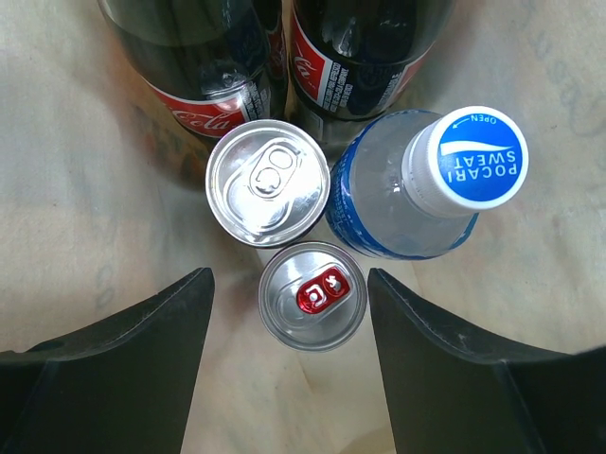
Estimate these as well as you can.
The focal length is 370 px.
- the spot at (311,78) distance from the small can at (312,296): 10 cm
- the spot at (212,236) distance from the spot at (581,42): 19 cm
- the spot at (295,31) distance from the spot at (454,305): 21 cm
